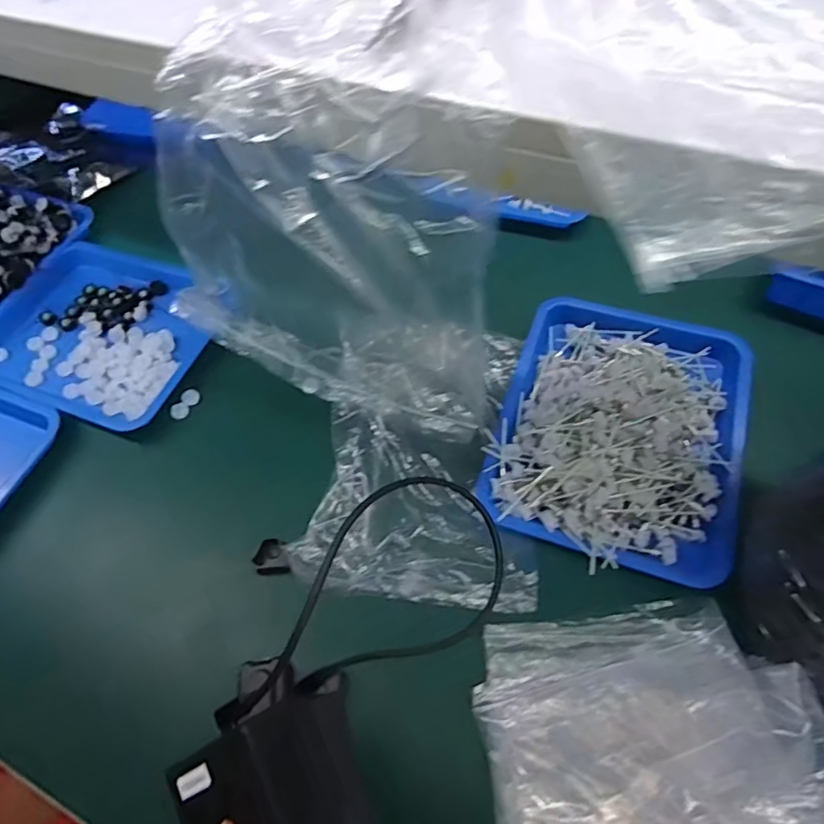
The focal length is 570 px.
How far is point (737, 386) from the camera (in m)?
0.600
